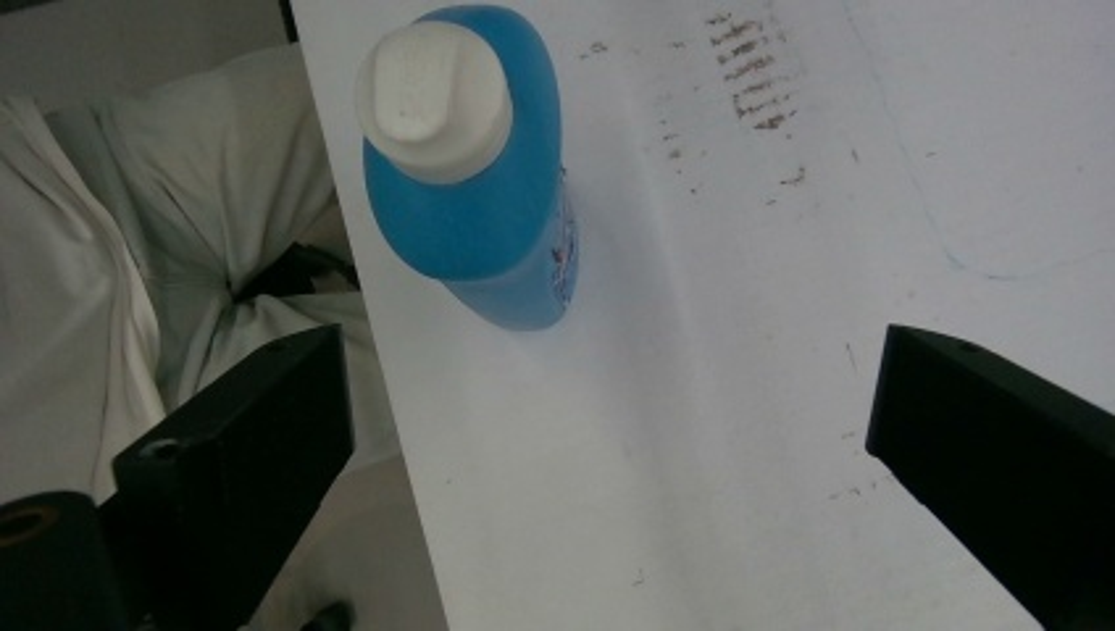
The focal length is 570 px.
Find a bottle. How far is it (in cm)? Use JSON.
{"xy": [458, 111], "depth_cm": 11.4}
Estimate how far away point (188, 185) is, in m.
0.454
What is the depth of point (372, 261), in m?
0.314
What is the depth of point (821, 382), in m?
0.291
